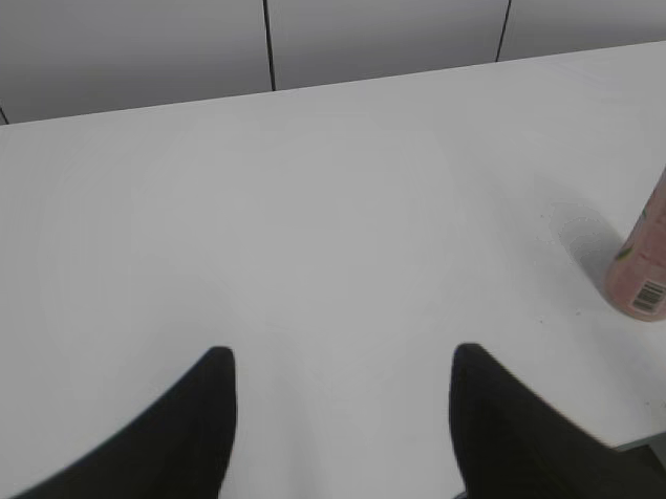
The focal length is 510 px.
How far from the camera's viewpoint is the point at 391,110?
659mm

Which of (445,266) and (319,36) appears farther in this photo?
(319,36)

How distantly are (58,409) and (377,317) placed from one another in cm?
25.0

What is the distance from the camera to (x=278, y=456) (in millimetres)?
358

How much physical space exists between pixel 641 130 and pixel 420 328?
0.421m

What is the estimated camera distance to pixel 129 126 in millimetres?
634

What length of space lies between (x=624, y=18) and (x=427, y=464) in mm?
792

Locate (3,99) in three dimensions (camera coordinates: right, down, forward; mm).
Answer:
(-433, -198, 677)

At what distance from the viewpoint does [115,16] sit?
636mm

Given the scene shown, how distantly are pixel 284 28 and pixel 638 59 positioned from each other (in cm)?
51.4

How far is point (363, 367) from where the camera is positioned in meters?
0.404

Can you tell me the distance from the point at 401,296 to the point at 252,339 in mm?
133

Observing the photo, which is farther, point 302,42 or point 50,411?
point 302,42

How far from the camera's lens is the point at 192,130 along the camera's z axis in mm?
627

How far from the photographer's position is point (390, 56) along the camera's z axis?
768 mm

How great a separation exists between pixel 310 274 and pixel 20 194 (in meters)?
0.327

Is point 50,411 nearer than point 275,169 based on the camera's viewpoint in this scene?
Yes

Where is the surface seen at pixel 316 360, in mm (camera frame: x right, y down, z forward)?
(-13, 87, 409)

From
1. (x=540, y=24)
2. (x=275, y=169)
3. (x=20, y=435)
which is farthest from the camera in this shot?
(x=540, y=24)

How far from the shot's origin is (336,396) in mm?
387

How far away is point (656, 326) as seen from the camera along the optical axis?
0.433 m

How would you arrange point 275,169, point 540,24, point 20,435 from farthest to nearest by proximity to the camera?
point 540,24, point 275,169, point 20,435

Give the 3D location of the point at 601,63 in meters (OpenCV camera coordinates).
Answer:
(0.388, -0.269, 0.743)
